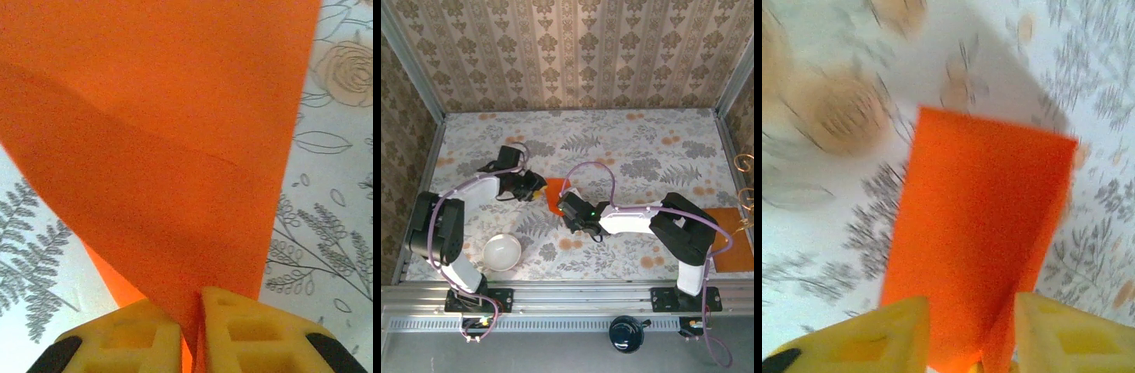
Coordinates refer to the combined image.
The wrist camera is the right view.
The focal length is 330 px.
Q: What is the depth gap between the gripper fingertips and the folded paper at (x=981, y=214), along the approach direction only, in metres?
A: About 0.068 m along the axis.
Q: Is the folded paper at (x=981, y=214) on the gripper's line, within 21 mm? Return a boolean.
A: True
